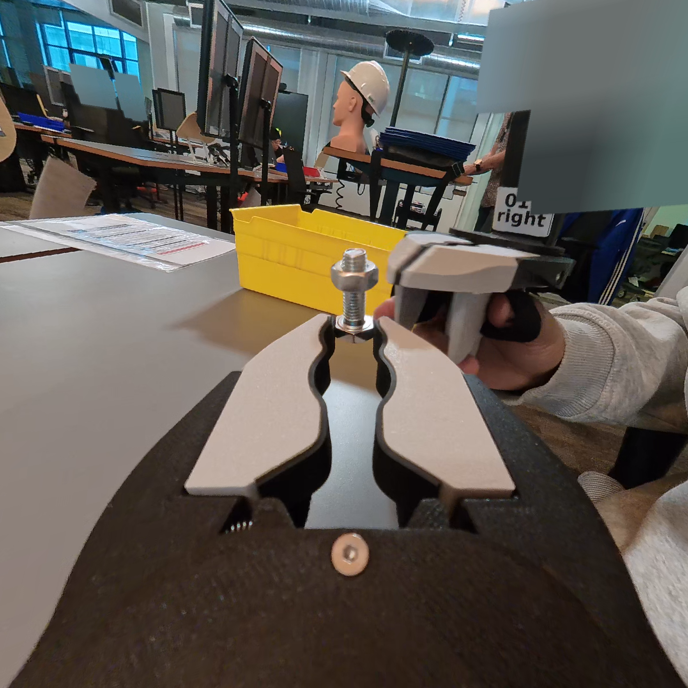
### Am I right that the silver bolt at <354, 305> is closer to the camera than the yellow bin at <289, 250>, or not?
Yes

### How far away from the viewer does the grey table at <103, 351> sit, in centimetres? Tell me briefly.
Approximately 27.8 cm.

### Which is closer to where the photo was taken from, the laminated sheet at <131, 242> or the silver nut at <354, 275>? Tell me briefly.
The silver nut, by the look of it.

### Could you tell me how far apart the silver nut at <354, 275> and the grey table at <103, 351> really are, in centimetres? Tell me briefly.
The distance is about 26.5 cm.

